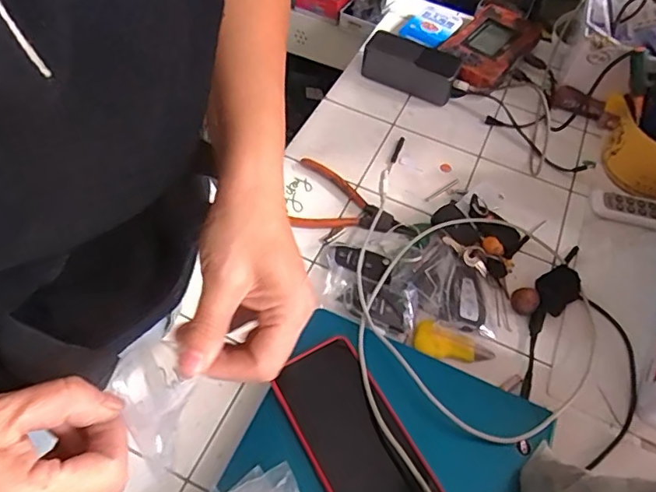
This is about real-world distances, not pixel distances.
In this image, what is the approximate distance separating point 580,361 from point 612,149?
0.970 feet

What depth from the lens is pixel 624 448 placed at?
48.2cm

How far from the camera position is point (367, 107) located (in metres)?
0.707

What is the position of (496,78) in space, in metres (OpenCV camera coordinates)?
(0.235, -0.233, 0.709)

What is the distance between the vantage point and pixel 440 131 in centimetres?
69.9

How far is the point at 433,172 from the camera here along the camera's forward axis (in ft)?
2.138

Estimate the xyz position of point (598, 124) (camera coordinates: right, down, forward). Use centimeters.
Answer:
(37.6, -16.9, 71.1)

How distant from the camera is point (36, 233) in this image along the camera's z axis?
23.6cm

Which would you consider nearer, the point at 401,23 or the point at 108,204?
the point at 108,204

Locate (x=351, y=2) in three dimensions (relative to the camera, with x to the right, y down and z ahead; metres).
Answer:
(0.047, -0.481, 1.014)

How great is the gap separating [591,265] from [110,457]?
0.537 m

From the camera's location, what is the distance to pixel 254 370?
10.64 inches

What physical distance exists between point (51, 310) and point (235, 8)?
20.4 centimetres

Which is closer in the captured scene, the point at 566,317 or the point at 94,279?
the point at 94,279

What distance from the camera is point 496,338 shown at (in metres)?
0.529

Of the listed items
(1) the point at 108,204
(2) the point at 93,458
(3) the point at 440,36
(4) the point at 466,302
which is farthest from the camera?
(3) the point at 440,36

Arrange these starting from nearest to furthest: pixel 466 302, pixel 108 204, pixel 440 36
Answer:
pixel 108 204
pixel 466 302
pixel 440 36

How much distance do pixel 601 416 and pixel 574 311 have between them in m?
0.106

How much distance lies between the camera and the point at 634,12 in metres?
0.752

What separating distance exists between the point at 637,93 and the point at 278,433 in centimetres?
52.5

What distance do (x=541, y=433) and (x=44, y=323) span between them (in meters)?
0.396

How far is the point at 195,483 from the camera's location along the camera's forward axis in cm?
44.7

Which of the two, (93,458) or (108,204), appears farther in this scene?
(108,204)
